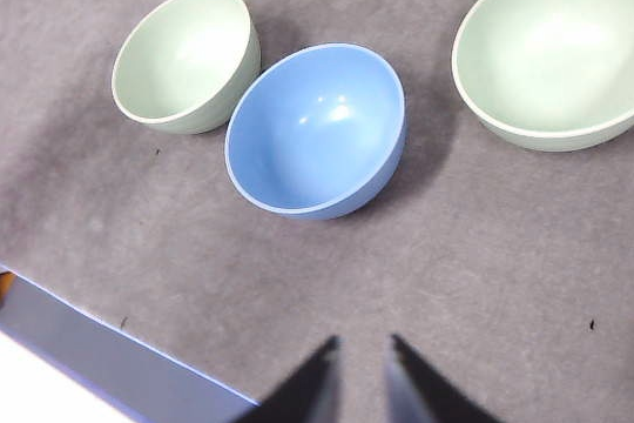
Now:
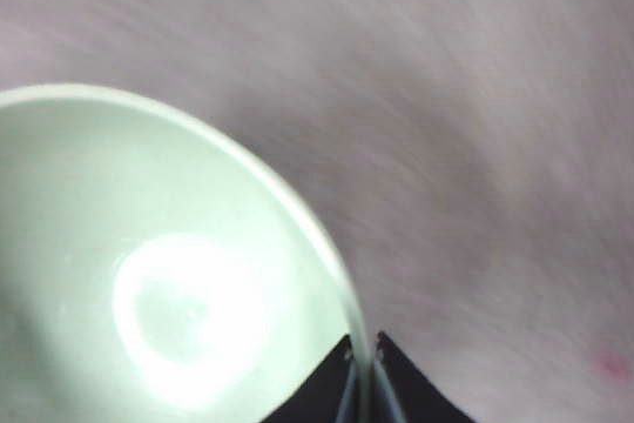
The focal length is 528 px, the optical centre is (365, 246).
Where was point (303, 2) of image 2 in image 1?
out of view
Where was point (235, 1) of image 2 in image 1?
out of view
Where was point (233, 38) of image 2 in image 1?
out of view
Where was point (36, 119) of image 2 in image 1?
out of view
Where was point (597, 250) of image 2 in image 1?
out of view
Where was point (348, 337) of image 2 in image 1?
on the gripper
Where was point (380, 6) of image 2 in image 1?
out of view
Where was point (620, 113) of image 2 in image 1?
out of view
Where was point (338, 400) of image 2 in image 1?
on the gripper
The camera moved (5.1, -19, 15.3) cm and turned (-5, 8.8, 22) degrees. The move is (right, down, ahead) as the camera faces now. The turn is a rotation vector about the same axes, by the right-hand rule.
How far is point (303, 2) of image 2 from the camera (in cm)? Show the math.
In image 1: out of view, so can't triangulate
Depth ~ 23.8 cm
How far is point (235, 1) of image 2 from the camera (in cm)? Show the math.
In image 1: out of view, so can't triangulate
Depth ~ 24.9 cm
